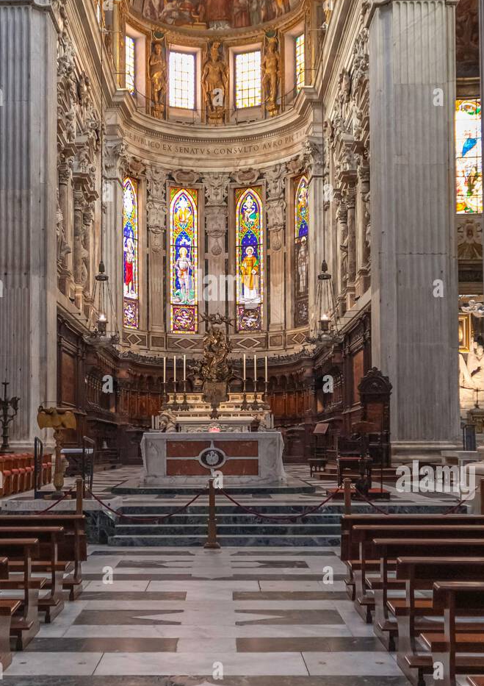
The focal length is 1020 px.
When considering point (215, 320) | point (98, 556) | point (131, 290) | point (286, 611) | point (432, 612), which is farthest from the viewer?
point (131, 290)

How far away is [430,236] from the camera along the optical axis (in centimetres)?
2137

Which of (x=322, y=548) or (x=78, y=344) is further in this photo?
(x=78, y=344)

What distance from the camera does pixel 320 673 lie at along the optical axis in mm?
6617

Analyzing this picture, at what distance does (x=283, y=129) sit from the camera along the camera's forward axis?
39.5m

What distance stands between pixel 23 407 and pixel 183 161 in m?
22.4

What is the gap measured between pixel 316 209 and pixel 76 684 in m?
31.2

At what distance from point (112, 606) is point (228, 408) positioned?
15310 millimetres

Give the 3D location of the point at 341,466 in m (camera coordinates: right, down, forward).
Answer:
(1.99, 2.46, 20.51)

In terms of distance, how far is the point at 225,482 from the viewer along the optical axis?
18.7m

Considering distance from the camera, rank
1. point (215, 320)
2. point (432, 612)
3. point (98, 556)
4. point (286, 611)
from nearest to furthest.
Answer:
point (432, 612) < point (286, 611) < point (98, 556) < point (215, 320)

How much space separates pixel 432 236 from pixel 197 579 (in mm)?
12423

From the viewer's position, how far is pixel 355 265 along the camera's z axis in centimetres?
2784

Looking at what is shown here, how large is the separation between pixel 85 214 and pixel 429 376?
1308cm

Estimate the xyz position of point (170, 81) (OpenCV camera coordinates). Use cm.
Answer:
(-293, -1072, 4181)

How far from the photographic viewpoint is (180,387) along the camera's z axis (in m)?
39.2

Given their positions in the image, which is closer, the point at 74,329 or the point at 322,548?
the point at 322,548

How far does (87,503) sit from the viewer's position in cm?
1577

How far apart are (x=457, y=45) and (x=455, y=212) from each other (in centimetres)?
1388

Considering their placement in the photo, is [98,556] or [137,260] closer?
[98,556]

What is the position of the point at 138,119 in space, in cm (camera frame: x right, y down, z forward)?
(-401, -865, 3939)

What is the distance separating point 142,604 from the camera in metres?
9.22

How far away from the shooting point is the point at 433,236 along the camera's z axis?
2137cm
